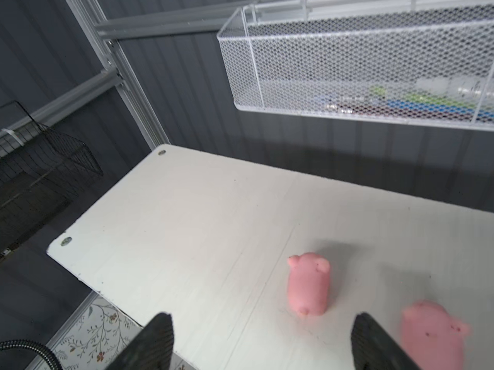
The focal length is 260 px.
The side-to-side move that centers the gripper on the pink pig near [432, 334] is 3.8 inches right.
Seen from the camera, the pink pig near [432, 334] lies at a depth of 5.8 inches.
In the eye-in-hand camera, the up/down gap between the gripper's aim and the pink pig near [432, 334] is 2.0 inches down.
